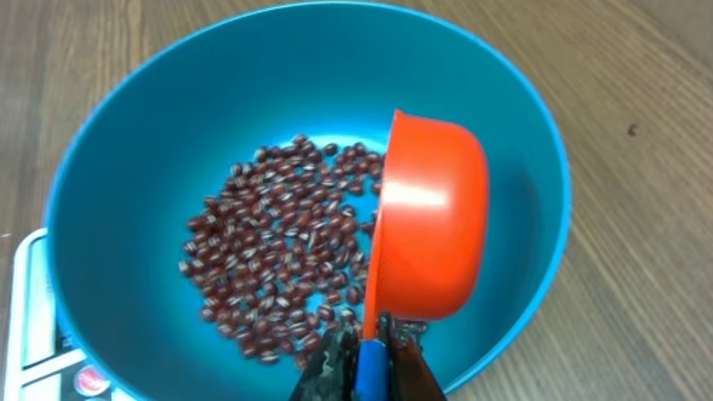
Relative to the camera, the point at x=223, y=64 sits at a depth of 20 centimeters.
In camera coordinates, the point at x=309, y=286 has a depth of 19 centimeters.
The point at x=163, y=380 lies at roughly 14 centimeters from the camera.
Measured from the camera, the point at x=529, y=104 sits behind the point at x=402, y=221 by 3 centimeters.
Between the point at x=223, y=64 and the point at x=309, y=286, the distance is 10 centimeters.
For the point at x=59, y=74 versus the point at x=163, y=134, the deeper object is the point at x=59, y=74.
The Euclidean distance from the point at x=59, y=74 to the point at x=163, y=380 measures 29 centimeters.
The segment joining the point at x=163, y=134 and the point at x=529, y=104 has a length of 15 centimeters.
